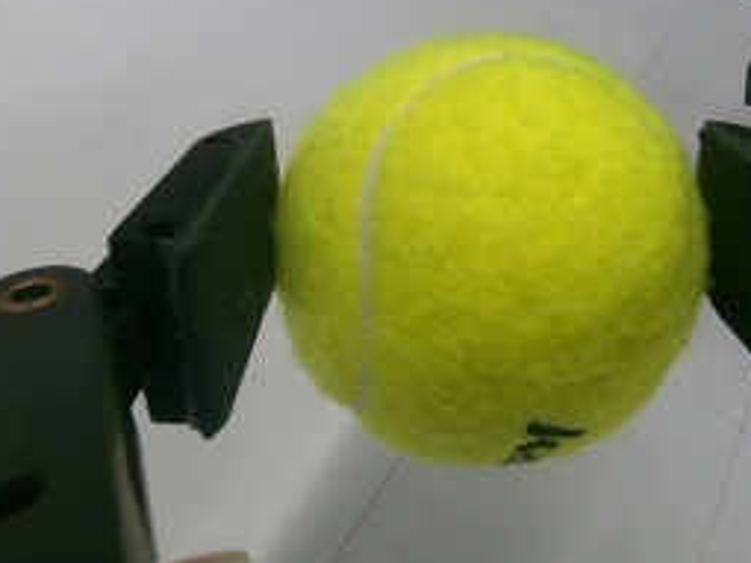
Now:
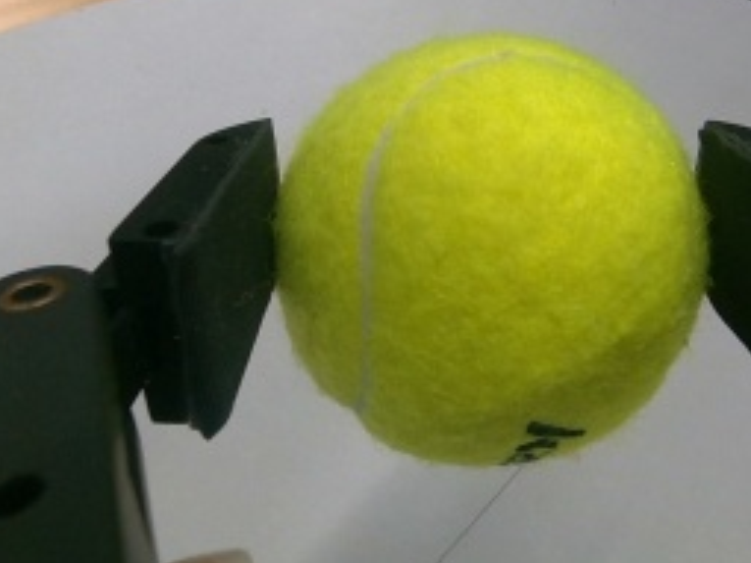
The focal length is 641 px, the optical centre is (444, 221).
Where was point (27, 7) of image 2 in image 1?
out of view
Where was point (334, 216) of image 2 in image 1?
moved
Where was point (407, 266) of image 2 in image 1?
moved
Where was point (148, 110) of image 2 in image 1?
out of view
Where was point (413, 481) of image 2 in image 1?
out of view
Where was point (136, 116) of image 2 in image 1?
out of view
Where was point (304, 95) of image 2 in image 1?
out of view
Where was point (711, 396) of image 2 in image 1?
[510, 529]
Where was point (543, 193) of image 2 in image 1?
moved
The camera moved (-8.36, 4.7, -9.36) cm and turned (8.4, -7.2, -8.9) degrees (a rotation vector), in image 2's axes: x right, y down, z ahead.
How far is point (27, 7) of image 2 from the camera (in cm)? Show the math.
In image 1: out of view, so can't triangulate
Estimated depth ≈ 34.2 cm
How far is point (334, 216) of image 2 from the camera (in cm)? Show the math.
In image 1: it moved, so can't triangulate
Estimated depth ≈ 8.9 cm
